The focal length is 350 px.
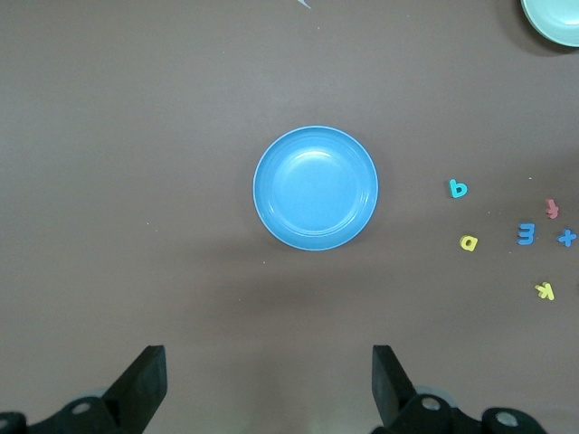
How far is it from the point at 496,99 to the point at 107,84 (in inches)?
24.12

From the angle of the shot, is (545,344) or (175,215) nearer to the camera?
(175,215)

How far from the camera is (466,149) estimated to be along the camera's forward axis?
0.566 meters

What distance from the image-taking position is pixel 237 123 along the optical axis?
55.6 cm

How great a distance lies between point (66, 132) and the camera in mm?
556

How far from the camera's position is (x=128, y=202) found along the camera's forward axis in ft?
1.895

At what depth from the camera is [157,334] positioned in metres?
0.621

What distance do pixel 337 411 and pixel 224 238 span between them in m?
0.388

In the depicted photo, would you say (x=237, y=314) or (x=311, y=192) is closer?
(x=311, y=192)

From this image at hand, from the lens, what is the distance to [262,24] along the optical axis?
52.7cm

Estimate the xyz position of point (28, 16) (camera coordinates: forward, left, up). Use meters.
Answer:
(0.524, 0.396, 0.307)

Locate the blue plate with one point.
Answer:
[316, 187]

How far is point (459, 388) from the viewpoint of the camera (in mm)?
643

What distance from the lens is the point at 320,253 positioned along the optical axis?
596 mm

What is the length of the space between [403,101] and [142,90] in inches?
16.11

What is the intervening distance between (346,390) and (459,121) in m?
0.507

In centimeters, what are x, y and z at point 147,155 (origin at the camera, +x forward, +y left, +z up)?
(56.3, 23.3, 10.6)

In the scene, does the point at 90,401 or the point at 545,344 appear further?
the point at 545,344
